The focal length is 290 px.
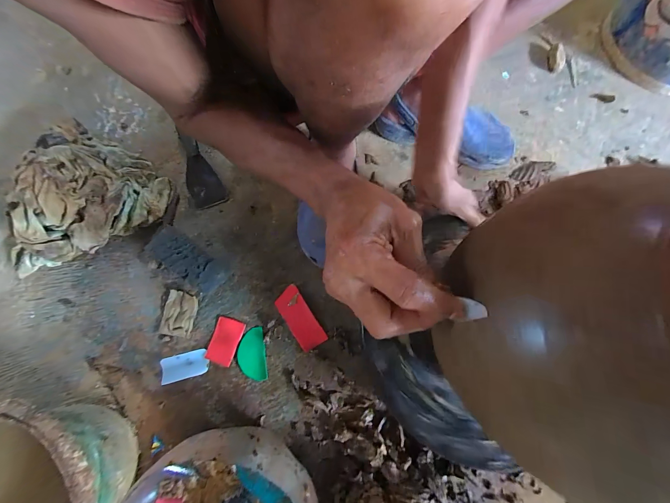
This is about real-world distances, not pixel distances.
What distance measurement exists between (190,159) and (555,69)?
0.778 meters

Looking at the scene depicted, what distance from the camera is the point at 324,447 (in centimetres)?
44.7

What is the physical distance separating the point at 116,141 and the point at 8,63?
306 millimetres

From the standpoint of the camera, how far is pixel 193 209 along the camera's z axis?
53.8 cm

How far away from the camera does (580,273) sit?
0.547ft

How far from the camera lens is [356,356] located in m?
0.476

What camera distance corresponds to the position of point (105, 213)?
482 mm

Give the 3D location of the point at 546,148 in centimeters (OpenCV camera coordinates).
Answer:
(42.7, -20.8, 57.5)

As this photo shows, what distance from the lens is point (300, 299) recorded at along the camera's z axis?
0.501m

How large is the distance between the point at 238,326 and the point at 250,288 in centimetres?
6.6

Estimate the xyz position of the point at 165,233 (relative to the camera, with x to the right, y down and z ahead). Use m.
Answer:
(-0.289, -0.031, 0.490)

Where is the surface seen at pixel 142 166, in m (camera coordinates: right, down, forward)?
(-0.362, -0.160, 0.539)

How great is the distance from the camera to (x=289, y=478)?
13.58 inches

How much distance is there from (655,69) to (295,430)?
0.951 metres

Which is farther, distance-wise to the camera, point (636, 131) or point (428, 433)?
point (636, 131)

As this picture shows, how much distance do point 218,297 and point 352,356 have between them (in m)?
0.255

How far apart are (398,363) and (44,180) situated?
60.8 cm

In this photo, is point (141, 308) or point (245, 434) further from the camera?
point (141, 308)

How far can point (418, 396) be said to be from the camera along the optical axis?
0.382 m

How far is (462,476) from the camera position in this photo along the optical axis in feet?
1.378

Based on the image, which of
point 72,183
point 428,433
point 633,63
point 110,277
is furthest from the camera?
point 633,63

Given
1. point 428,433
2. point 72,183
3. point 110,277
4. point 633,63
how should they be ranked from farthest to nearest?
point 633,63
point 110,277
point 72,183
point 428,433
